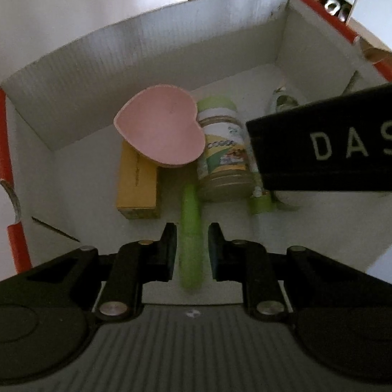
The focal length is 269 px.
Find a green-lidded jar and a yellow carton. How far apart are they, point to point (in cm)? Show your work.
Green-lidded jar: at (224, 156), depth ≈ 19.5 cm
Yellow carton: at (138, 185), depth ≈ 19.9 cm
Gap in the image plane ≈ 6.7 cm
Depth gap = 19.9 − 19.5 = 0.4 cm
Distance = √(gap in the image plane² + depth gap²) = √(6.7² + 0.4²) = 6.7 cm
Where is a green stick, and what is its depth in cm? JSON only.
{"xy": [191, 213], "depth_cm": 20.6}
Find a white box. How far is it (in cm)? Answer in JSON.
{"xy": [142, 46], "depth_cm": 20.1}
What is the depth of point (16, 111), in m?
0.178
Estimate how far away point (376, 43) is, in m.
1.370
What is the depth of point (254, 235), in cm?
20.8
